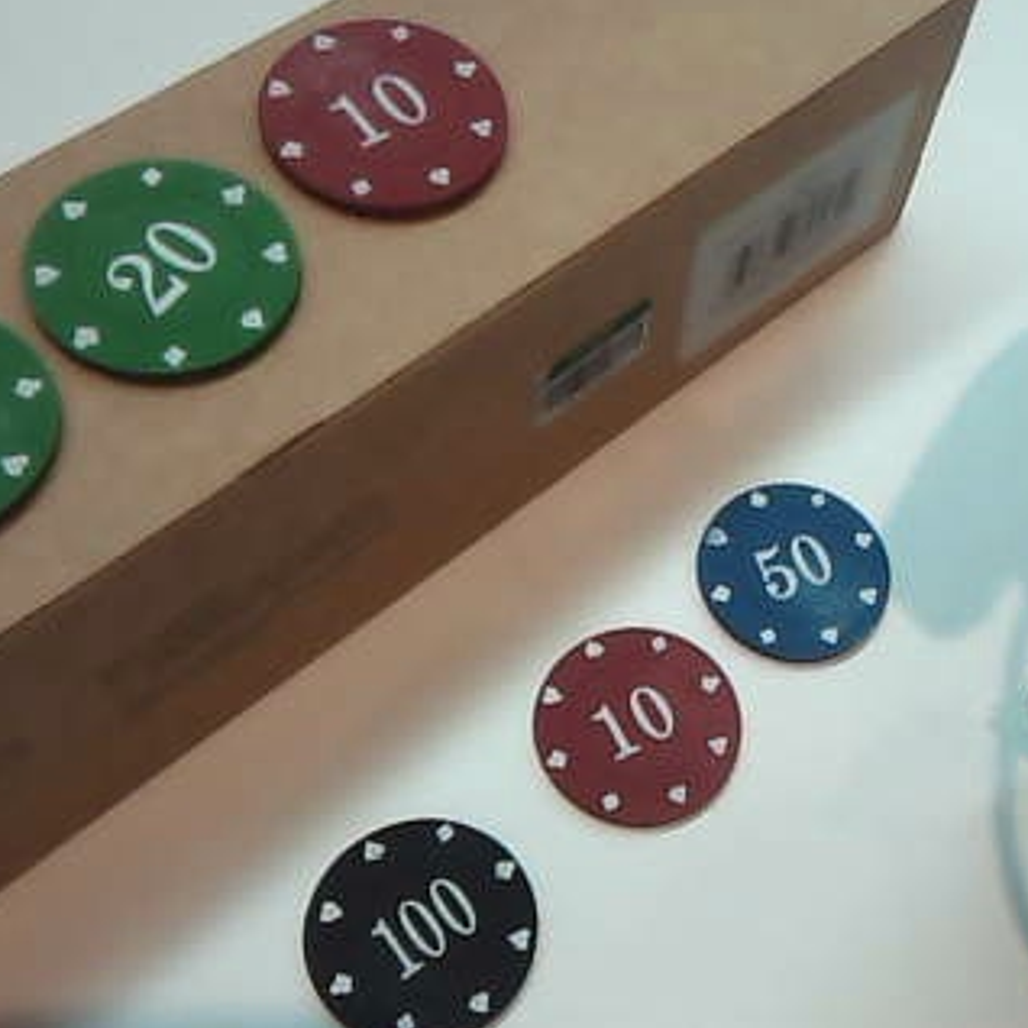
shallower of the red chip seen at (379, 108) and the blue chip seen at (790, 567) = The red chip.
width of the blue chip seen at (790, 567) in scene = 0.038 metres.
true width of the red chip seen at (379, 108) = 0.038 metres.
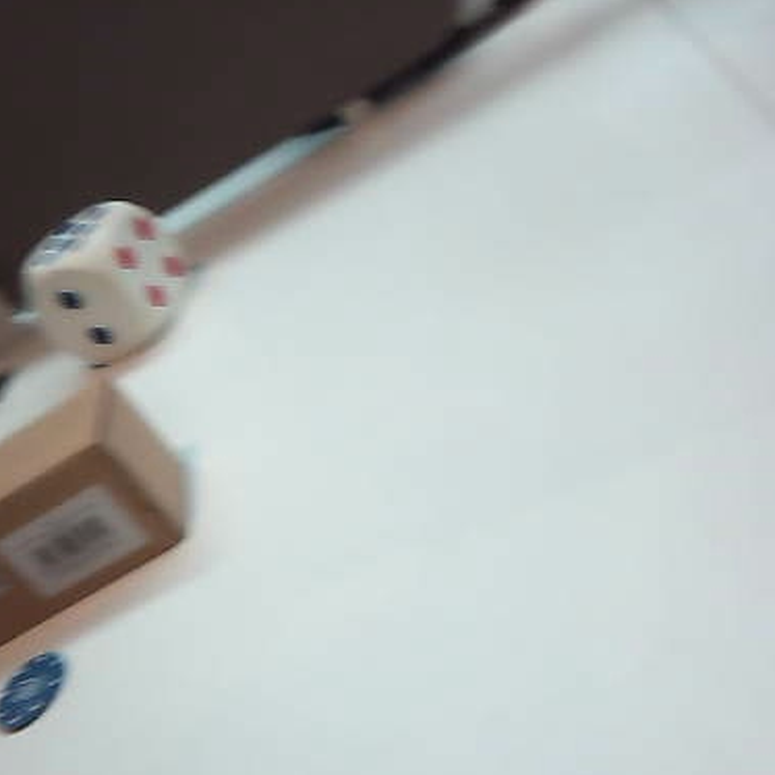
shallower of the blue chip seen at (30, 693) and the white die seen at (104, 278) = The blue chip.
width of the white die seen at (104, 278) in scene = 0.110 metres.
